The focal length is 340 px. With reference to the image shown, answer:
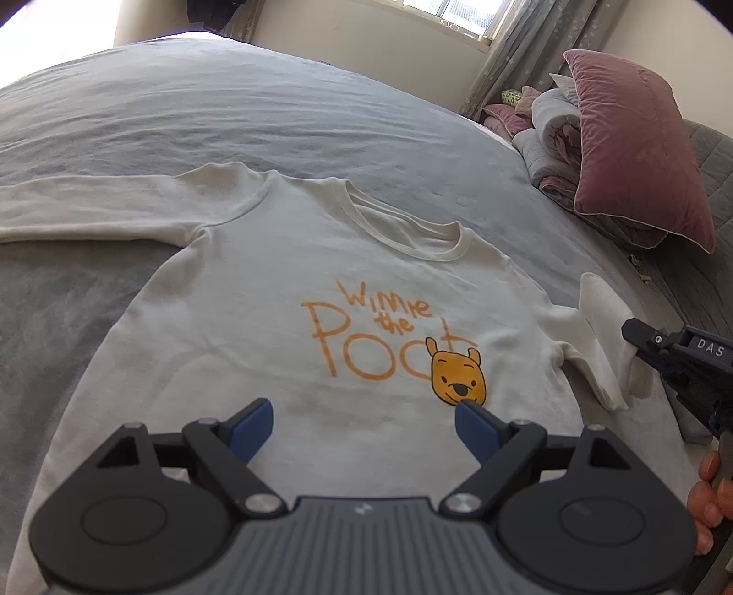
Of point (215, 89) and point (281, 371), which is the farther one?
point (215, 89)

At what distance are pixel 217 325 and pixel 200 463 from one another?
126 mm

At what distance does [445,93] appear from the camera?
1.868m

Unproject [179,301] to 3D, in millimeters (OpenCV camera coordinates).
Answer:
(-113, -13, 188)

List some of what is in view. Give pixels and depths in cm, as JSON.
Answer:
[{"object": "grey bed", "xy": [228, 119], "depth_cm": 39.6}, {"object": "cream sweatshirt", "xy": [284, 328], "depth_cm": 20.3}]

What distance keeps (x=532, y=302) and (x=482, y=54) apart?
2263 mm

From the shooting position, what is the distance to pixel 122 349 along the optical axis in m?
0.152

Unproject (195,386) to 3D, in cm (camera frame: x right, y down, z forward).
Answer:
(-8.6, 3.3, 15.9)

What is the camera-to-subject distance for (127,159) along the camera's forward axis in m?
0.267

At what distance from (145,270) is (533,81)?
7.978 feet

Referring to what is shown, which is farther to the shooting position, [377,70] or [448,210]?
[377,70]

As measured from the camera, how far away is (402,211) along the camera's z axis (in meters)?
0.355

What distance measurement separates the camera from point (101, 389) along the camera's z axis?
135 mm

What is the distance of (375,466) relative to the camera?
0.549 feet

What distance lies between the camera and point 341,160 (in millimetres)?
417

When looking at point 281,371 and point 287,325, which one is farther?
point 287,325

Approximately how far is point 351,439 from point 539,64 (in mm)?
2468

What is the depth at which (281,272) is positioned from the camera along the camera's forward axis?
0.766ft
